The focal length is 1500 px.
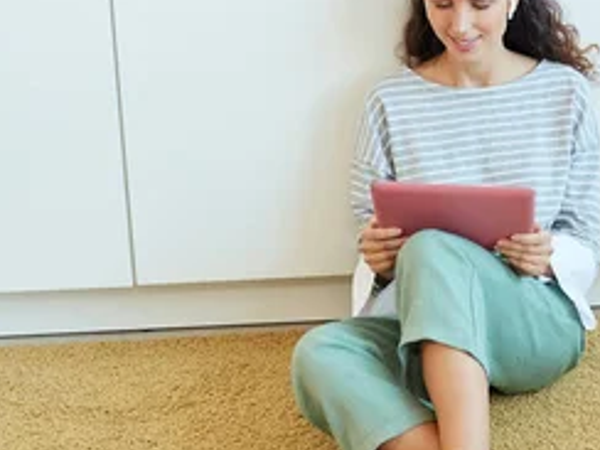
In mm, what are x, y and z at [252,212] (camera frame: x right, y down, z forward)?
(-79, -21, 2529)

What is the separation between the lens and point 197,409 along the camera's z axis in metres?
2.31

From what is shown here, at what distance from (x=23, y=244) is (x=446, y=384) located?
92 centimetres

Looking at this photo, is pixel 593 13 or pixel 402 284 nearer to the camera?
pixel 402 284

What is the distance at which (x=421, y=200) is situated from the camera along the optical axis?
208cm

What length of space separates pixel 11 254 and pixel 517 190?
93 centimetres

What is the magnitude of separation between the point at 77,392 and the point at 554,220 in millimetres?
793

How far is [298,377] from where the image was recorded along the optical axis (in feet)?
6.84

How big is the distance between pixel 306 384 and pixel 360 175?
0.43 metres

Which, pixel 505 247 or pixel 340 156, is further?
pixel 340 156

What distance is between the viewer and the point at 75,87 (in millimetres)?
2469

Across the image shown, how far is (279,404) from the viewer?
231cm

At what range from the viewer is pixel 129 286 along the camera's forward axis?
102 inches

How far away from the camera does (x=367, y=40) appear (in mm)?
2444

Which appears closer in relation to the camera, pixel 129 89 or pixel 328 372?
pixel 328 372

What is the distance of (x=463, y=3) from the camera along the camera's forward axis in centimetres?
220

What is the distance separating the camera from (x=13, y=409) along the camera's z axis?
7.72 feet

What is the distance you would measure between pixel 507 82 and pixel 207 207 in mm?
553

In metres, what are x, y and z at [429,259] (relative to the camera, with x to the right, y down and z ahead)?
(0.17, 0.05, 2.01)

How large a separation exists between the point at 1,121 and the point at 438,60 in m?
0.71

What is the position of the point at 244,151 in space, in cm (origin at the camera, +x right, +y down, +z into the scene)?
(-9, -12, 250)
